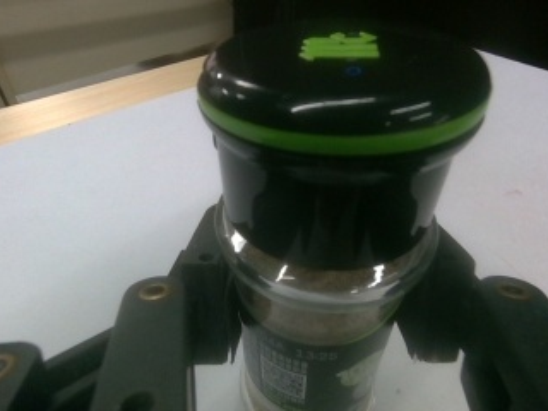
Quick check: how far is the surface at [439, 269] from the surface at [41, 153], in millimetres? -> Around 247 millimetres.
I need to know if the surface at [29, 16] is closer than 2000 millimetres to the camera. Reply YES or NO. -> YES
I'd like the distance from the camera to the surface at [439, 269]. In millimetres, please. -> About 72 millimetres.
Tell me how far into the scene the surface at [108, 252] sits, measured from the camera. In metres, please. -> The camera is 0.177 metres from the surface at [108, 252].
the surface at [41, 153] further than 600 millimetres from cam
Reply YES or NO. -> NO
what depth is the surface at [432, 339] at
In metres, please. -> That's 0.072 metres.
